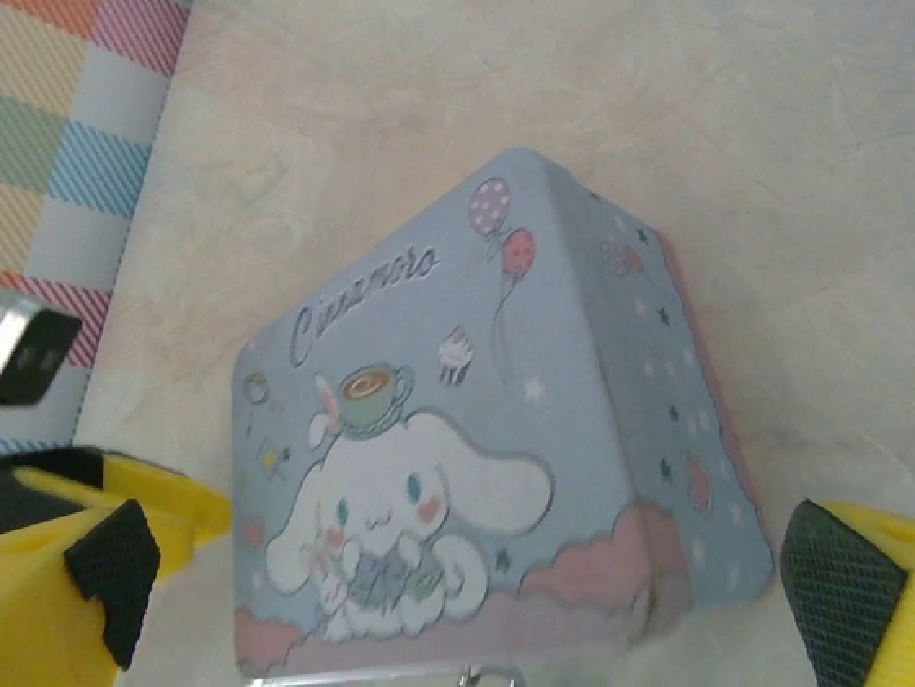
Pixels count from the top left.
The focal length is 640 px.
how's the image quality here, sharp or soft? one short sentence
It's a bit soft and grainy, with slightly washed-out colours.
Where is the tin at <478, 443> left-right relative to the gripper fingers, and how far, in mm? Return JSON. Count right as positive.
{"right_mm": 5}
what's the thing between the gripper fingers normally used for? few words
storing small items or treats
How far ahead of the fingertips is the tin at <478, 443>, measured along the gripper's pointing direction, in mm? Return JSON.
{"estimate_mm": 67}
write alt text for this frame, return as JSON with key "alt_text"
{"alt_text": "Pale blue Cinnamoroll-style character tin on a mottled beige surface, with yellow and black gripper fingers at the sides."}
